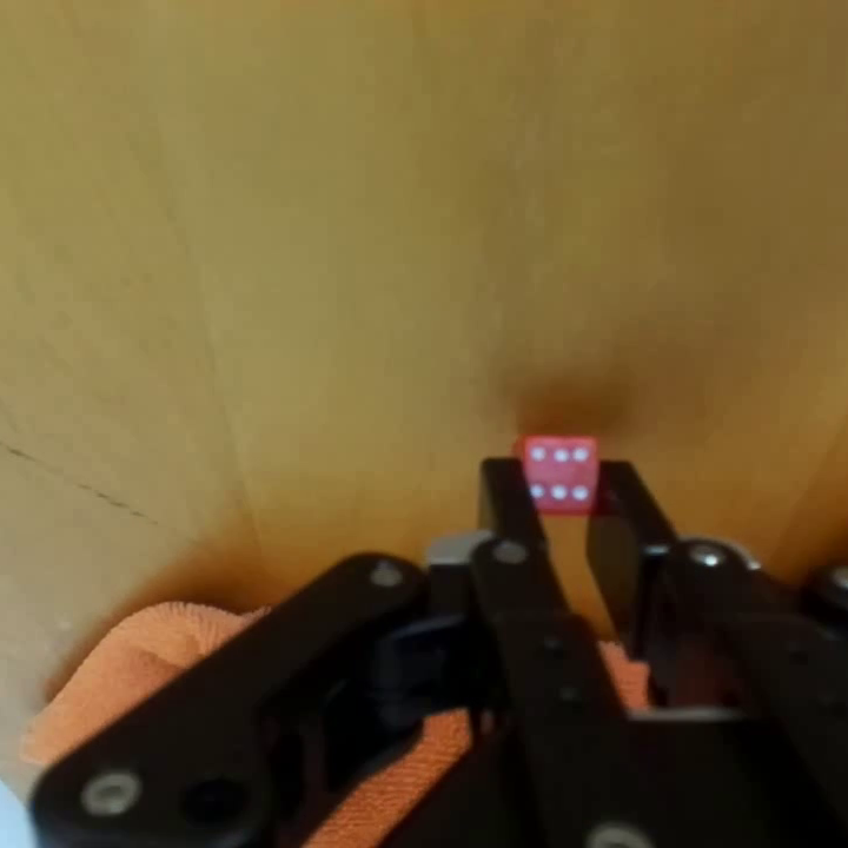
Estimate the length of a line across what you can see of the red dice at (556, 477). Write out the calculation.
Real size ≈ 1.6 cm
Endpoints: (556, 514), (558, 435)
Size in the image = √((558 - 556)² + (514 - 435)²) = 79 px
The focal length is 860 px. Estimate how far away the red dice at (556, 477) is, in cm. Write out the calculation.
Distance = focal length × real size / size in the image = 860 × 1.6 / 79 = 17.4 cm
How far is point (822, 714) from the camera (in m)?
0.09
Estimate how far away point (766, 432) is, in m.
0.17
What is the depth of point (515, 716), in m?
0.09
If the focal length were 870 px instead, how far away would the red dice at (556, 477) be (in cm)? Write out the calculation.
Distance = focal length × real size / size in the image = 870 × 1.6 / 79 = 17.6 cm
